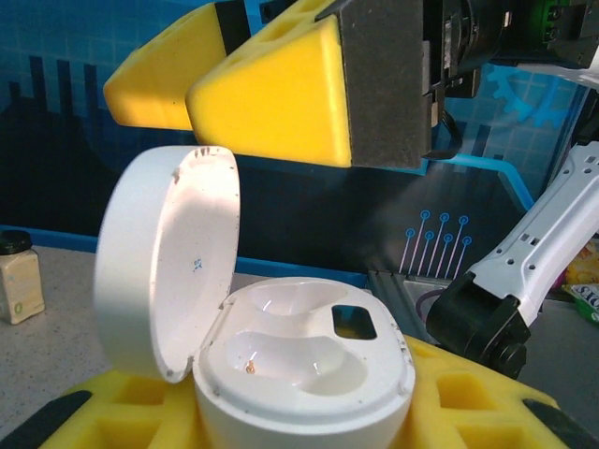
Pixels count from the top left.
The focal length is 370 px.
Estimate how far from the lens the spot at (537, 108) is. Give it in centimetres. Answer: 60.4 centimetres
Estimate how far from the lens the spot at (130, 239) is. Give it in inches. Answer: 2.0 inches
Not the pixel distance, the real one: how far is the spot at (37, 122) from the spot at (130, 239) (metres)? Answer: 0.727 metres
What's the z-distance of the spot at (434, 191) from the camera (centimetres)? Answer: 65.1 centimetres
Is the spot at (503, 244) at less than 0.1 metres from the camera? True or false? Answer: false
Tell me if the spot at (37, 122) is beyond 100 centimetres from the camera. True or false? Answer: false
